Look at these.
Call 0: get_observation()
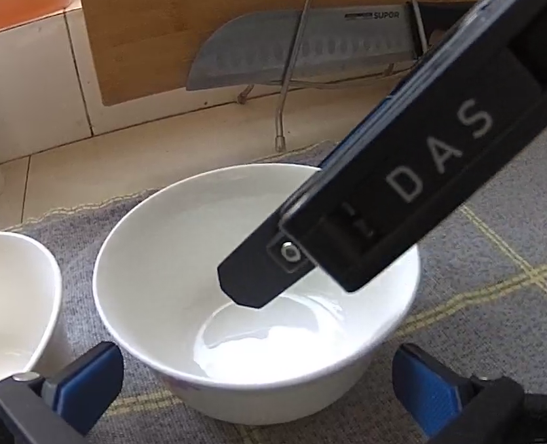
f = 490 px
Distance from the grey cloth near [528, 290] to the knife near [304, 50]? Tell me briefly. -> ~8.2 inches
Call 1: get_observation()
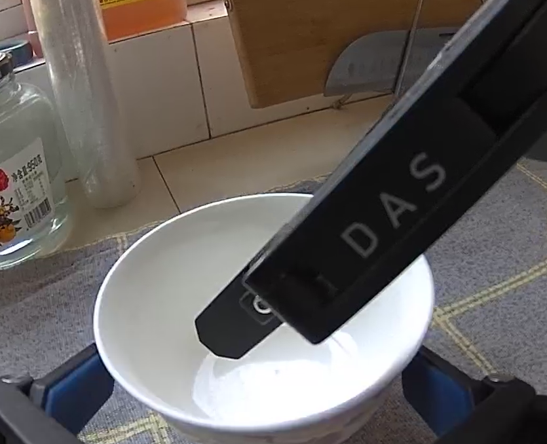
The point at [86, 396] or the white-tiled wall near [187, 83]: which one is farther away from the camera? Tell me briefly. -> The white-tiled wall near [187, 83] is farther.
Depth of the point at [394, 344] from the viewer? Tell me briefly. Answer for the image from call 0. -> Somewhere near 7.6 inches.
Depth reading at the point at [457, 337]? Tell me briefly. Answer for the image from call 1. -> About 8.8 inches.
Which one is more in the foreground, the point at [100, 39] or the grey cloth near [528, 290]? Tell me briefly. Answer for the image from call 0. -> The grey cloth near [528, 290].
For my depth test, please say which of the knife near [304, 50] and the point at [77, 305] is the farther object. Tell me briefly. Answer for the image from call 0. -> The knife near [304, 50] is the more distant one.
